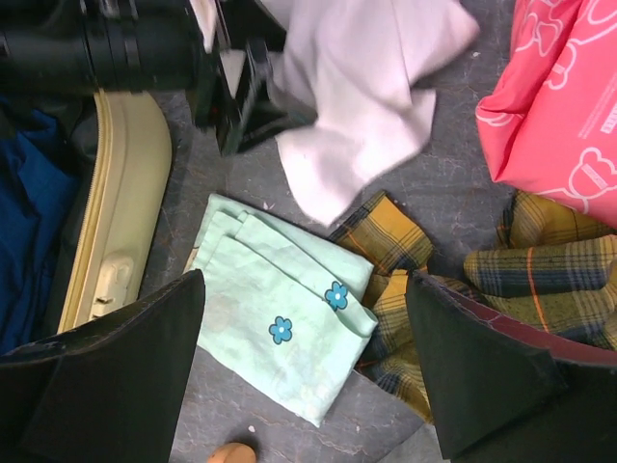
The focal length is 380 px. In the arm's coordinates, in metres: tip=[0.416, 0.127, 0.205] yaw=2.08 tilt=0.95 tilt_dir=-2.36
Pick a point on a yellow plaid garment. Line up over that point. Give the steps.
Yellow plaid garment: pixel (541, 279)
Where the gripper would land: (380, 253)
Error right in the image ≈ 0.111 m
Error up in the image ≈ -0.013 m
Image right, in the arm's axes = (cos(yaw), sin(yaw)) = (cos(2.08), sin(2.08)) = (-0.487, 0.873)
Image up, in the arm's axes = (-sin(yaw), cos(yaw)) = (-0.873, -0.487)
Move = error right * image right + error up * image up = 0.111 * (-0.487, 0.873) + (-0.013) * (-0.873, -0.487) = (-0.043, 0.103) m
New position = tip + move = (0.416, 0.127) + (-0.043, 0.103) = (0.373, 0.230) m
Length of the move = sqrt((-0.043)^2 + 0.103^2) = 0.112 m
Lined up to begin with (within 0.02 m)? 0.112 >= 0.02, so no
